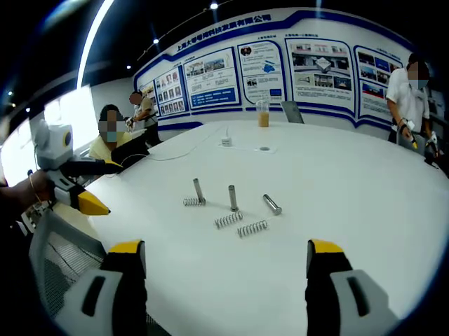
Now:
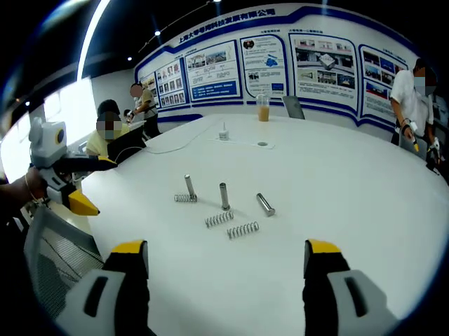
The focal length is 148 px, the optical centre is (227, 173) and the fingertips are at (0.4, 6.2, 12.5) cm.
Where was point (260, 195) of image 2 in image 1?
[266, 196]
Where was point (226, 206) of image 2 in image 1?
[234, 208]
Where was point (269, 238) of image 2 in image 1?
[276, 236]
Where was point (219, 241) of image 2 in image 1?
[228, 241]
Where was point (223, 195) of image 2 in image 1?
[232, 197]
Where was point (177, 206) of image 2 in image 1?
[186, 210]
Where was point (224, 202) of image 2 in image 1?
[233, 204]
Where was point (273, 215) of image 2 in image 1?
[280, 214]
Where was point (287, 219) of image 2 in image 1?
[293, 217]
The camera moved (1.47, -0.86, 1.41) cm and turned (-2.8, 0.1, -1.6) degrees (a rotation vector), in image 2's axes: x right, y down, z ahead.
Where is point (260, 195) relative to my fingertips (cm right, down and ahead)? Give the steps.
Same point in image 1: (266, 196)
Lens distortion: small
With the camera's turn undone = (266, 196) rotated by (2.8, -0.1, 1.6) degrees = (265, 190)
Shift in x = 265 - 260 = 5 px, too small to triangulate
Depth ≈ 29.3 cm
Right of the camera ≈ 6.8 cm
Down from the camera ≈ 4.5 cm
From the fingertips = (right, down, depth) - fingertips = (6.8, 4.5, 29.3) - (0.4, 6.2, 12.5) = (6.4, -1.7, 16.8) cm
Would the fingertips close on that exact spot? no
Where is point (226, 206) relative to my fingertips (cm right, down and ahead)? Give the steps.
Same point in image 1: (234, 208)
Lens distortion: small
With the camera's turn undone = (234, 208) rotated by (2.8, -0.1, 1.6) degrees = (233, 201)
Shift in x = 233 - 226 = 7 px, too small to triangulate
Depth ≈ 28.1 cm
Right of the camera ≈ -0.2 cm
Down from the camera ≈ 6.5 cm
From the fingertips = (right, down, depth) - fingertips = (-0.2, 6.5, 28.1) - (0.4, 6.2, 12.5) = (-0.6, 0.3, 15.6) cm
Would the fingertips close on that exact spot? no
